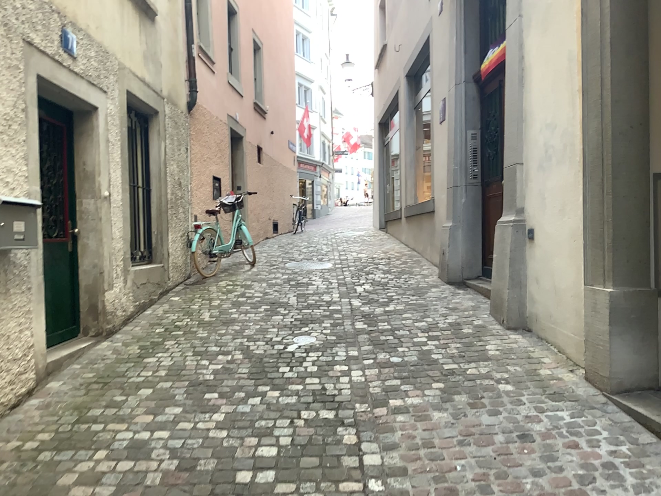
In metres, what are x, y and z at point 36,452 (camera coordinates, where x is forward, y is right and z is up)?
(2.64, -1.39, -0.98)

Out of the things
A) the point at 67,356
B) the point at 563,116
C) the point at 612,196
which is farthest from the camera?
the point at 67,356

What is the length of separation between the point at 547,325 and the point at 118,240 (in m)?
3.59

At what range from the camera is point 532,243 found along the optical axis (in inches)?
170

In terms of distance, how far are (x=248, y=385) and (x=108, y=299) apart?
1.82 metres

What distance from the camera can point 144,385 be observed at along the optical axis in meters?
3.48

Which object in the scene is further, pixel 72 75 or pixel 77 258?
pixel 77 258

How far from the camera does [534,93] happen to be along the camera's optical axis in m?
4.26

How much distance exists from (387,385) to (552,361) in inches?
45.3

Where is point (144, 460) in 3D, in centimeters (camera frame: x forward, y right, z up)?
(257, -84, -99)

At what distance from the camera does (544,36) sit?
13.3ft

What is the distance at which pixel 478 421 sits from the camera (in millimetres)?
2861

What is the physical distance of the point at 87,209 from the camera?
4516 millimetres

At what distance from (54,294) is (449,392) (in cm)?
291

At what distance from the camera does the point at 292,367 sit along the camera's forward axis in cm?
379

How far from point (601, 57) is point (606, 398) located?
192 centimetres

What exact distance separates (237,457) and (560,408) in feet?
5.65

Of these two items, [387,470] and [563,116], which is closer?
[387,470]

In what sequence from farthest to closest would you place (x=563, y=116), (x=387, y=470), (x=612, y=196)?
(x=563, y=116)
(x=612, y=196)
(x=387, y=470)

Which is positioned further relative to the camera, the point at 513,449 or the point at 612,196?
the point at 612,196

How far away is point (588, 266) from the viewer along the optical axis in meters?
3.25

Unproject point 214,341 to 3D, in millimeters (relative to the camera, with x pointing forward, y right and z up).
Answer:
(4422, -891, -746)

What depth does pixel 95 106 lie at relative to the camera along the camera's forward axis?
4461 millimetres
